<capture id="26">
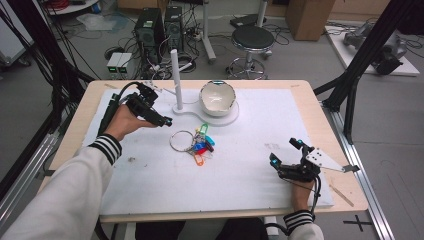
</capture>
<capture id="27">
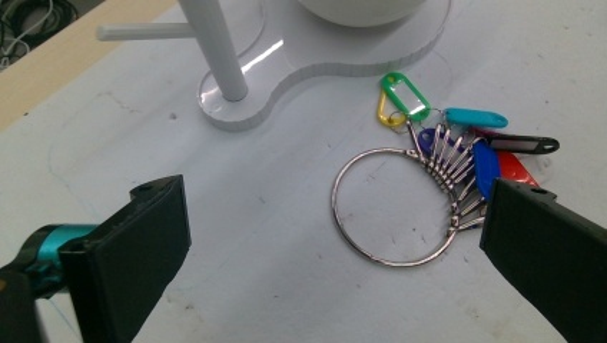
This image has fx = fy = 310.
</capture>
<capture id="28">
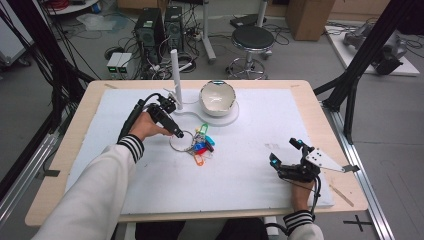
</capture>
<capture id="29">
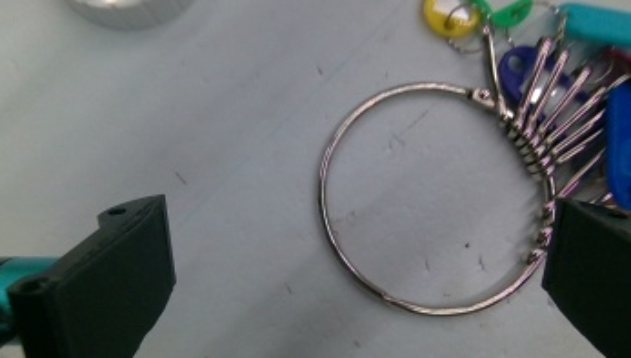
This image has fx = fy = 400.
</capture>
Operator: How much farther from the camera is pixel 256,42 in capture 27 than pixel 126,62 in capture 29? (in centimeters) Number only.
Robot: 11.0
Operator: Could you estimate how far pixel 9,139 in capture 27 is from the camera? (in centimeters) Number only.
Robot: 24.4
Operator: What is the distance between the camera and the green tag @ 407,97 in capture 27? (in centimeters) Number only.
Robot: 24.6
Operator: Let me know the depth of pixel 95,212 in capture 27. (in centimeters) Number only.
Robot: 22.4
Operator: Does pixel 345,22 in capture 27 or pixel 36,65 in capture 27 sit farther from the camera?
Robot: pixel 36,65 in capture 27
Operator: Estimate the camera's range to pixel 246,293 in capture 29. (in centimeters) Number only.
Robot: 14.2
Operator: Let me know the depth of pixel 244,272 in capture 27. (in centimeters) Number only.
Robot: 20.9
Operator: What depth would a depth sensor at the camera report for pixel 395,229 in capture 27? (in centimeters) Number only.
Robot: 21.6
